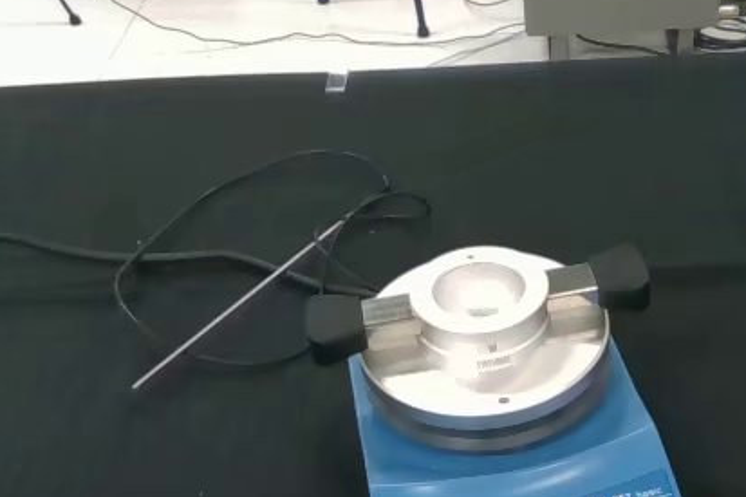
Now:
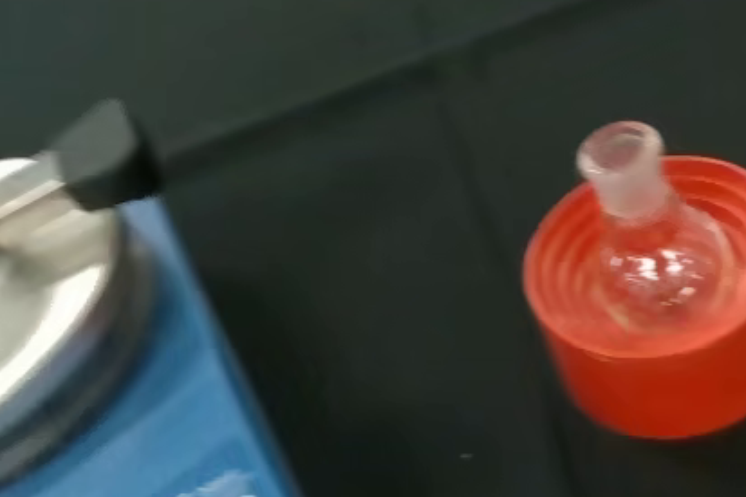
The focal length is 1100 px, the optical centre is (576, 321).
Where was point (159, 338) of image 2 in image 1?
[612, 396]
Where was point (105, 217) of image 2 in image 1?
[599, 312]
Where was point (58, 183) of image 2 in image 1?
[595, 287]
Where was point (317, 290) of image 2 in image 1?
[667, 394]
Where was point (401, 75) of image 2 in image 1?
[734, 268]
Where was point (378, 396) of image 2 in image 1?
[709, 476]
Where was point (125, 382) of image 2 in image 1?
[592, 415]
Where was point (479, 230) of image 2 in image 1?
out of view
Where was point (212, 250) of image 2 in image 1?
hidden
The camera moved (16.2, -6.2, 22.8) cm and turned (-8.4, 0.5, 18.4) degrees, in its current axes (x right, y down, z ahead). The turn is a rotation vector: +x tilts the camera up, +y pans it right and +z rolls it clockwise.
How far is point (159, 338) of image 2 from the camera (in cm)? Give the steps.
In image 1: (612, 396)
Lens distortion: small
With the camera's turn undone = (612, 396) rotated by (8.4, -0.5, -18.4) degrees = (599, 223)
Parallax in x = 599 - 159 = 440 px
Pixels from centre = 599 - 576 = 23 px
Depth = (focal length × move right - pixels from centre × move ahead) / parallax = (1100 × 16.2 - 23 × 22.8) / 440 = (17820 - 524.4) / 440 = 17295.6 / 440 = 39.3 cm
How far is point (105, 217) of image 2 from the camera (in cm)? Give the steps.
In image 1: (599, 312)
Lens distortion: small
With the camera's turn undone = (599, 312) rotated by (8.4, -0.5, -18.4) degrees = (560, 147)
Parallax in x = 560 - 105 = 455 px
Pixels from centre = 560 - 576 = -16 px
Depth = (focal length × move right - pixels from centre × move ahead) / parallax = (1100 × 16.2 - (-16) × 22.8) / 455 = (17820 - (-364.8)) / 455 = 18184.8 / 455 = 40.0 cm
